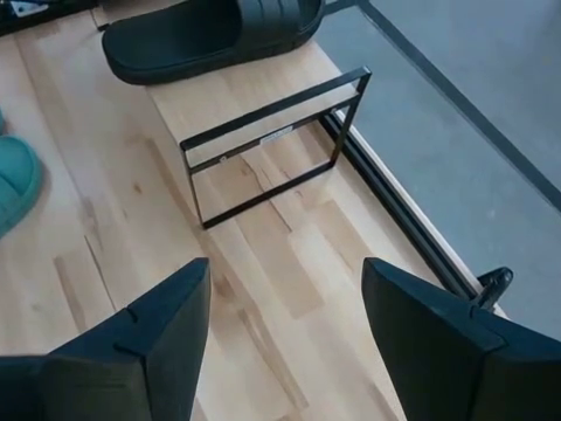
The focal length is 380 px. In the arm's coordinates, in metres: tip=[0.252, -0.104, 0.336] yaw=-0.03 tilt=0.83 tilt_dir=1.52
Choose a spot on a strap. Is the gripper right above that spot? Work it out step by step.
Strap: at (270, 16)
Where the gripper would land: (261, 372)
Gap right in the picture: about 0.003 m
Gap up in the picture: about 0.315 m
Picture right, in the arm's axes = (cos(yaw), sin(yaw)) = (cos(-0.03), sin(-0.03)) = (1.000, -0.030)
Picture up, in the arm's axes = (-sin(yaw), cos(yaw)) = (0.030, 1.000)
Move = gap right * picture right + gap up * picture up = 0.003 * (1.000, -0.030) + 0.315 * (0.030, 1.000) = (0.012, 0.315) m
Target = tip + move = (0.252, -0.104) + (0.012, 0.315) = (0.264, 0.211) m
Length of the move = sqrt(0.012^2 + 0.315^2) = 0.315 m
Lined up (within 0.02 m)? 0.315 >= 0.02, so no
